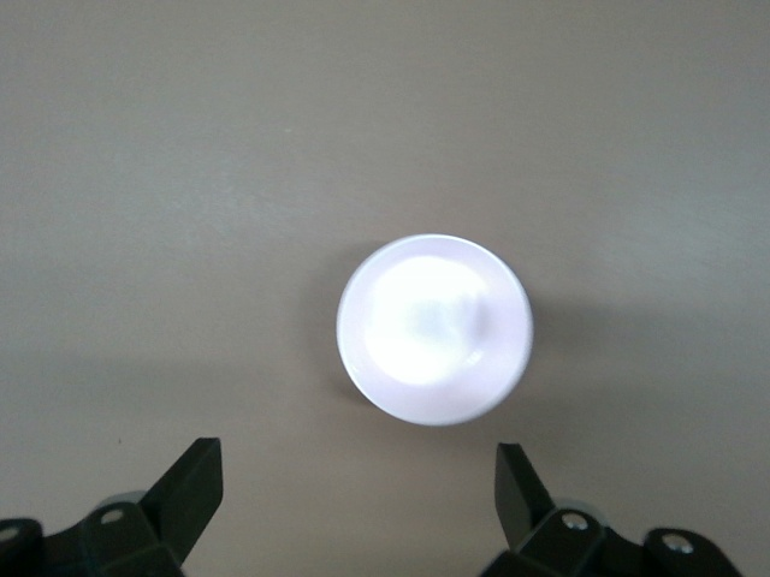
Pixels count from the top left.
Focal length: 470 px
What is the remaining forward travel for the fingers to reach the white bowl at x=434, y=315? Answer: 6.8 in
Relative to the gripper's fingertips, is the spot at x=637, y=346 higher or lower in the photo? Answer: higher
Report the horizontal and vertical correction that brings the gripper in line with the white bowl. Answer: right 1.7 in / up 1.3 in
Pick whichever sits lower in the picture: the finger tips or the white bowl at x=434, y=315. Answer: the finger tips
